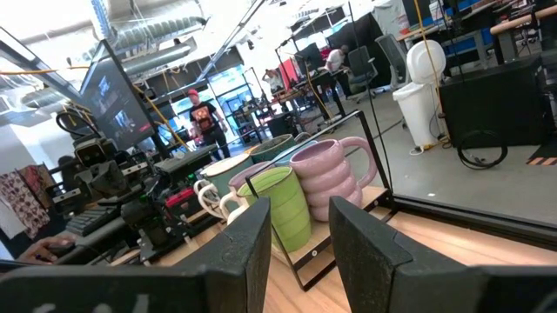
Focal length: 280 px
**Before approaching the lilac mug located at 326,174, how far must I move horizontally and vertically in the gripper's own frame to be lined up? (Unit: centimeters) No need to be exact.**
6 centimeters to the right, then 11 centimeters down

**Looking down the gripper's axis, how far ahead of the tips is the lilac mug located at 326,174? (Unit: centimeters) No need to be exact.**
About 27 centimeters

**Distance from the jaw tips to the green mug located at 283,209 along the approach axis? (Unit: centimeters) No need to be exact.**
About 22 centimeters

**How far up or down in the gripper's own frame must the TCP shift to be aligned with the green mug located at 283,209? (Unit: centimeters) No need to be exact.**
14 centimeters down

